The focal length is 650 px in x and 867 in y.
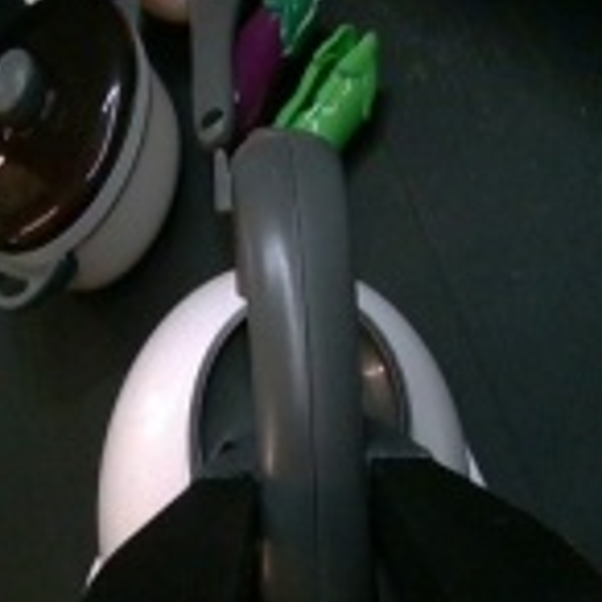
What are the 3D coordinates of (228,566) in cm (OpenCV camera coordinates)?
(-1.0, 2.6, 8.4)

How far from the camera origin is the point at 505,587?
0.253ft

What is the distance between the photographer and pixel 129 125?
285mm

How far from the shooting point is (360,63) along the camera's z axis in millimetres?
286

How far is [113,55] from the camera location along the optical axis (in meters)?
0.289

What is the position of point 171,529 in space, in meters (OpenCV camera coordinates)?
(-0.019, 0.025, 0.093)

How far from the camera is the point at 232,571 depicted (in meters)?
0.083

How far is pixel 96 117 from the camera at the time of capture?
0.925ft

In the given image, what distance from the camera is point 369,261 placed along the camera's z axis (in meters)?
0.273

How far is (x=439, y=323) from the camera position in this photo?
9.99 inches

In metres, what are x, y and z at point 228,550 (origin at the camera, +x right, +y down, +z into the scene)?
(-0.010, 0.026, 0.088)

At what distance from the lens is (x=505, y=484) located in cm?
22.8
